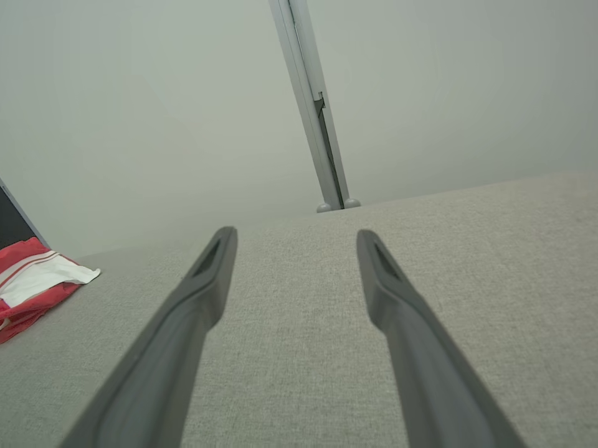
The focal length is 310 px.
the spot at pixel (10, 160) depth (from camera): 0.871 metres
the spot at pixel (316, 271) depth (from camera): 0.322 metres
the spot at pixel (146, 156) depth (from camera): 0.779 metres
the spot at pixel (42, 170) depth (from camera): 0.867 metres
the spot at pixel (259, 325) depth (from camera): 0.276 metres
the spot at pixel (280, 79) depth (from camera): 0.628 metres
